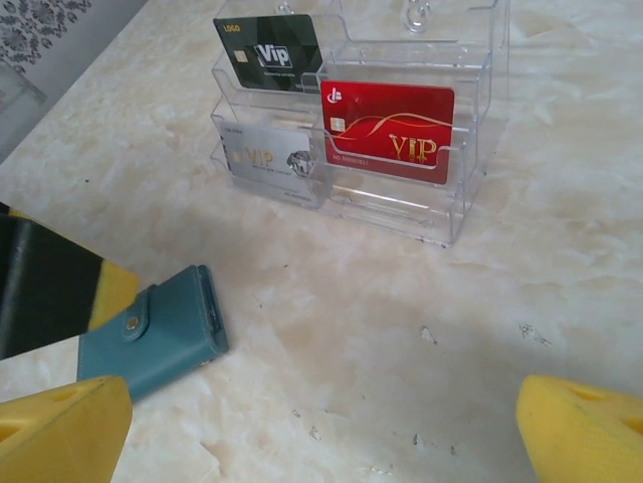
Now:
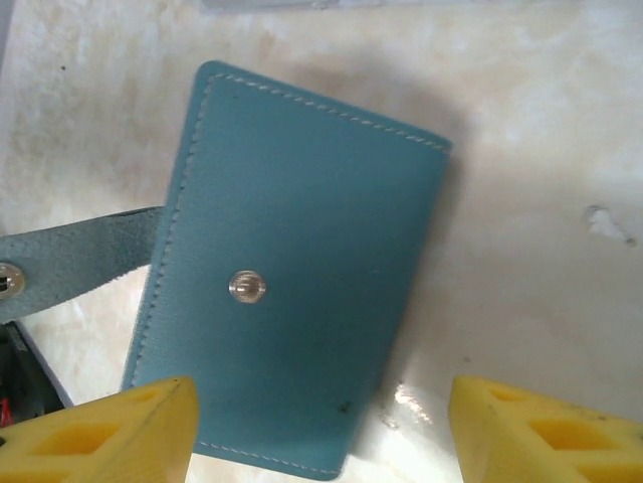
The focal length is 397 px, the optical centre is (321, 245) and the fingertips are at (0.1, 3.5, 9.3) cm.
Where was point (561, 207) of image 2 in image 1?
[410, 325]
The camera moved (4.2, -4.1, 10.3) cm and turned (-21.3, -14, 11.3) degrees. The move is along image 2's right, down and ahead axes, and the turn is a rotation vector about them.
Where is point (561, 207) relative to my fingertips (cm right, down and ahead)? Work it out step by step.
In image 1: (410, 325)
Lens distortion: small
Without the rotation = (410, 325) rotated by (21.3, 14, -11.3) degrees = (522, 145)
Disparity in y = 145 - 207 = -62 px
Pixels from centre = 145 - 245 = -100 px
Depth = (focal length * move down - pixels from centre * move ahead) / disparity = (397 * (-4.1) - (-100) * 10.3) / (-62) = (-1627.7 - (-1030)) / (-62) = -597.7 / (-62) = 9.6 cm
Right of the camera = (x - centre x) * depth / focal length = (561 - 321) * 9.6 / 397 = 5.8 cm
Down from the camera = (y - centre y) * depth / focal length = (207 - 245) * 9.6 / 397 = -0.9 cm
From the fingertips = (right, down, depth) - fingertips = (5.8, -0.9, 9.6) - (0.1, 3.5, 9.3) = (5.7, -4.4, 0.3) cm
Between the fingers? no
